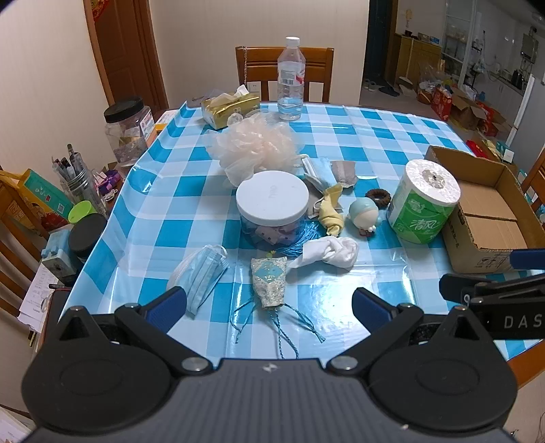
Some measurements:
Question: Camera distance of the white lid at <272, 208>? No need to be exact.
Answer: 13 inches

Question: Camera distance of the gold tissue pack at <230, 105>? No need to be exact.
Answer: 23 inches

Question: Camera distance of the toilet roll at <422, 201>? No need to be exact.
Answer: 12 inches

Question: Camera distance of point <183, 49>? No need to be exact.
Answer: 65 inches

